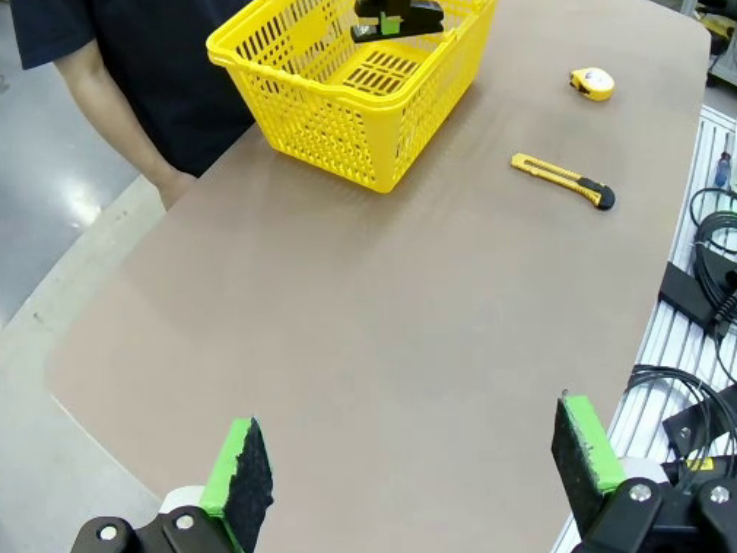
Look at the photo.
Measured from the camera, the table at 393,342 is 555 millimeters away.
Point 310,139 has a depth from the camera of 608 millimeters.
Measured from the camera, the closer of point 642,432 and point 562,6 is point 642,432.
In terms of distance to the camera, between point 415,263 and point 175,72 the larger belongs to point 175,72.
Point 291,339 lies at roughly 564 millimeters from the camera.
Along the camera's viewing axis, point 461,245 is 610 millimeters out.
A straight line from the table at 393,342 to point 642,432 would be 368 millimeters long.
